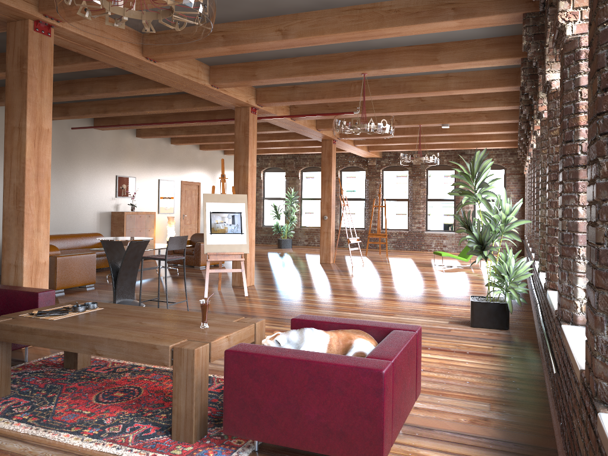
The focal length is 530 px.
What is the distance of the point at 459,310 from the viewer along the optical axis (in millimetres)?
7177

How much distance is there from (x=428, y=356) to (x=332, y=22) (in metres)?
3.40

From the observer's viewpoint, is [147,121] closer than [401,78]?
No

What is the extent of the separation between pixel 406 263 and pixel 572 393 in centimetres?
1100

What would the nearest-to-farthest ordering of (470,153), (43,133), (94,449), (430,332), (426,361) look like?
1. (94,449)
2. (426,361)
3. (43,133)
4. (430,332)
5. (470,153)

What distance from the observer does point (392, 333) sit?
3.19m

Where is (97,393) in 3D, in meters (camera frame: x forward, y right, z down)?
(3.70, -1.46, 1.34)

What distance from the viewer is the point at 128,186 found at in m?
13.2

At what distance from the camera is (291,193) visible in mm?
18725

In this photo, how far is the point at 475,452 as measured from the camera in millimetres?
2938

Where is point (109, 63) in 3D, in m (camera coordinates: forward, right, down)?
(6.42, -2.38, -1.71)

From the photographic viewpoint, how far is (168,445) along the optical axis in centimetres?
292

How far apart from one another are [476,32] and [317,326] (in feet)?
13.6

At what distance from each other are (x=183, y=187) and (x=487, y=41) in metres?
11.0

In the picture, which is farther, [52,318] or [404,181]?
[404,181]

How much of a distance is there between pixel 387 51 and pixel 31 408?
5.36 meters

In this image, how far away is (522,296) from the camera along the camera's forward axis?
8.43 meters

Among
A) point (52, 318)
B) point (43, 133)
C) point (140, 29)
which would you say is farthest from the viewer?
point (43, 133)

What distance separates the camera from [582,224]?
306 cm

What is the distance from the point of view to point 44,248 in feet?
16.7

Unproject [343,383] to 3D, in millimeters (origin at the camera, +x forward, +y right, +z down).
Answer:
(2527, 190, 866)

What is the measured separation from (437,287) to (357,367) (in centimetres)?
719

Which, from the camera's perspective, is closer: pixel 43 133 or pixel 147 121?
pixel 43 133
